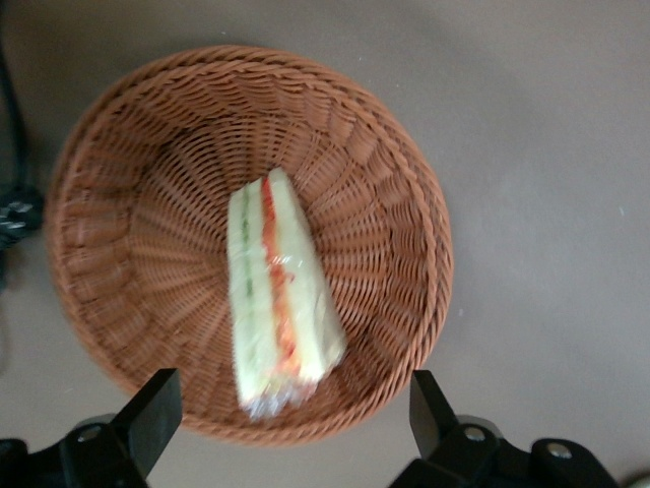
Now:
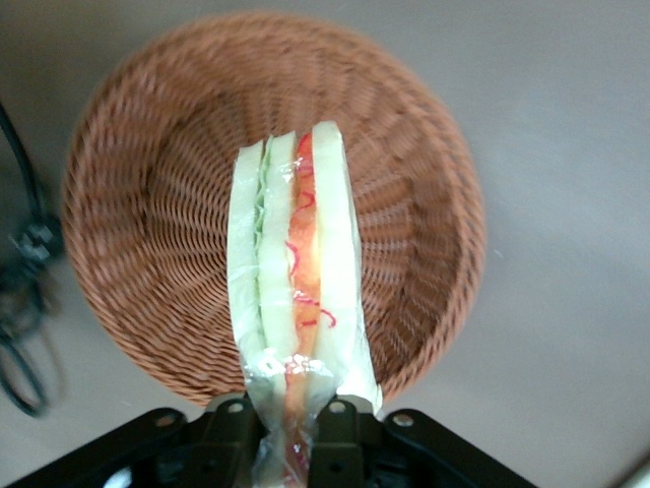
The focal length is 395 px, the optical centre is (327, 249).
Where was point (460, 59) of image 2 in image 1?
[456, 129]
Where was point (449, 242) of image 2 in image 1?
[416, 295]
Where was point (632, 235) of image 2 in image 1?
[581, 318]
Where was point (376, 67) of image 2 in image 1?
[377, 125]
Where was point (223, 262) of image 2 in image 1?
[199, 272]
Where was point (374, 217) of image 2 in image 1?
[352, 257]
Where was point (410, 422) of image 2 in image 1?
on the gripper
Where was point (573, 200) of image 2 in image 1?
[535, 276]
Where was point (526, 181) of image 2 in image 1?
[496, 251]
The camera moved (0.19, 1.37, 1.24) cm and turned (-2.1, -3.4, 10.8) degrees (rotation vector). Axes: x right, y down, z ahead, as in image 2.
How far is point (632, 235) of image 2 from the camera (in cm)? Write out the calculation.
In image 1: (581, 318)
Lens distortion: small
Corrected for the turn = (581, 318) rotated by (2.1, 3.4, -10.8) degrees = (622, 253)
Disparity in y = 253 - 235 = 18 px
Pixels from centre = 253 - 249 = 4 px
Depth = (focal length * move down - pixels from centre * move ahead) / disparity = (395 * 1.37 - 4 * 1.24) / 18 = (541.15 - 4.96) / 18 = 536.19 / 18 = 29.8 cm
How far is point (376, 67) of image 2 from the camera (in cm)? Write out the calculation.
In image 1: (377, 125)
Lens distortion: small
Corrected for the turn = (377, 125) rotated by (2.1, 3.4, -10.8) degrees = (376, 98)
Disparity in y = 98 - 67 = 31 px
Pixels from centre = 98 - 249 = -151 px
Depth = (focal length * move down - pixels from centre * move ahead) / disparity = (395 * 1.37 - (-151) * 1.24) / 31 = (541.15 - (-187.24)) / 31 = 728.39 / 31 = 23.5 cm
